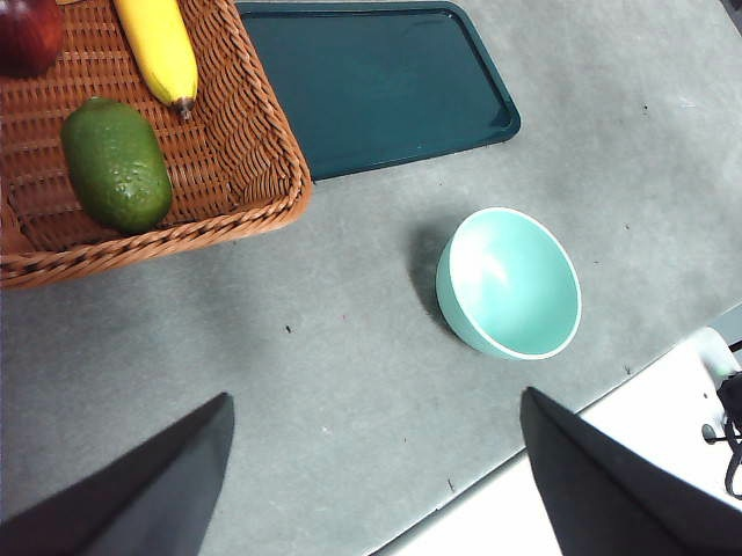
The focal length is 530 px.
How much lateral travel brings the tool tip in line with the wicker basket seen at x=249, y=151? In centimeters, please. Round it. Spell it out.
nine centimetres to the left

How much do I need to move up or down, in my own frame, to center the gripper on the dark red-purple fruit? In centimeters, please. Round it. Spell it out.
ten centimetres up

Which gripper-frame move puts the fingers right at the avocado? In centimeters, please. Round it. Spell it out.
fourteen centimetres to the left, three centimetres up, nineteen centimetres forward

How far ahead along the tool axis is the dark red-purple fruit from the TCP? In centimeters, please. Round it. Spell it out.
twenty-three centimetres

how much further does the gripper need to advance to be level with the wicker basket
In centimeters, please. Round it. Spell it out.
twenty-six centimetres

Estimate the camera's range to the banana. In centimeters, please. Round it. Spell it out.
thirty-four centimetres

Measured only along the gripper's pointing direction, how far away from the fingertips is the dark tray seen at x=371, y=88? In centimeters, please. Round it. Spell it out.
forty centimetres

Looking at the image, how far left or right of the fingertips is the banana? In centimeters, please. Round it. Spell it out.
fifteen centimetres to the left

